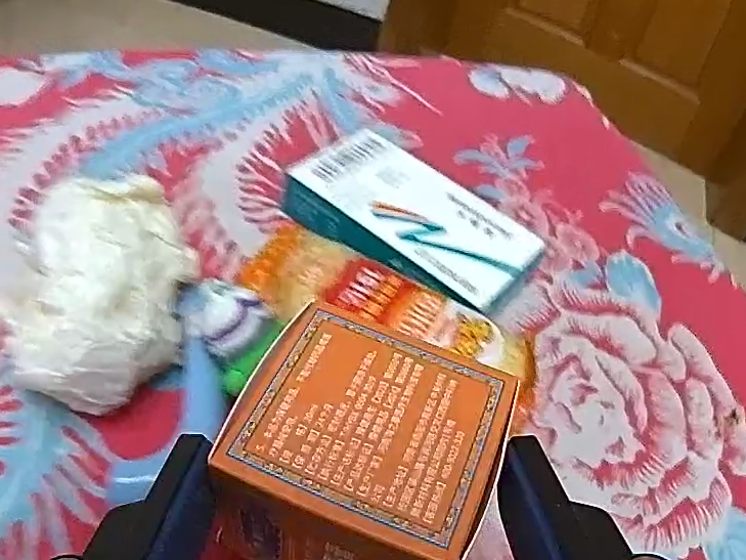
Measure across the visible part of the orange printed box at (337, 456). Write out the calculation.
Actual size ≈ 4.9 cm
Edges: (230, 414), (482, 513)
Apparent size = √((482 - 230)² + (513 - 414)²) = 271 px
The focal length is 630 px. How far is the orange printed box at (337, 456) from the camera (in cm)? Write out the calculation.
Depth = focal length · actual size / apparent size = 630 · 4.9 / 271 = 11.4 cm
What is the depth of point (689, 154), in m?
1.44
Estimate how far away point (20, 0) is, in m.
1.48
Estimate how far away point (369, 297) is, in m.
0.19
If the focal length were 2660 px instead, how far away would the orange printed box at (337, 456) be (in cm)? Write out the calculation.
Depth = focal length · actual size / apparent size = 2660 · 4.9 / 271 = 48.1 cm
